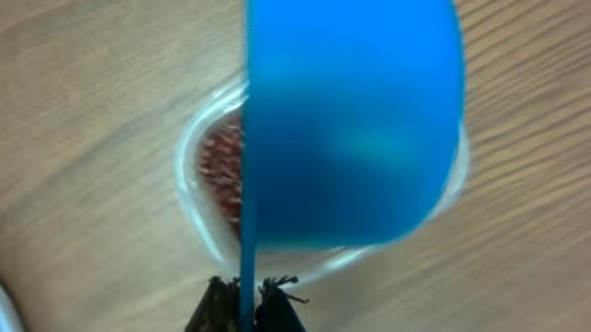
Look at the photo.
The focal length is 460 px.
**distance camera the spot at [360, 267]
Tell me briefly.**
33.4 centimeters from the camera.

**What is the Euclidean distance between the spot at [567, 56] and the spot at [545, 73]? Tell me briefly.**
About 2.1 centimeters, straight-line.

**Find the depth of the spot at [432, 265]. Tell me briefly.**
33.9 centimeters, roughly.

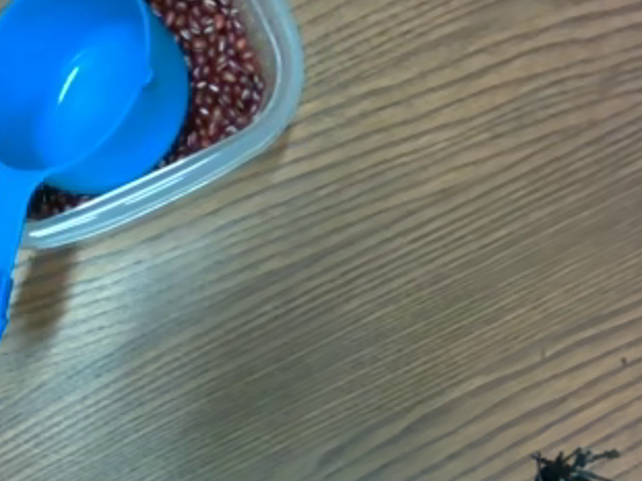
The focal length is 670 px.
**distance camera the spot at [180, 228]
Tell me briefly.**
33.1 centimeters from the camera.

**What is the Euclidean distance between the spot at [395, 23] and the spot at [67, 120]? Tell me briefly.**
About 18.0 centimeters, straight-line.

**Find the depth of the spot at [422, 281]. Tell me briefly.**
35.7 centimeters, roughly.

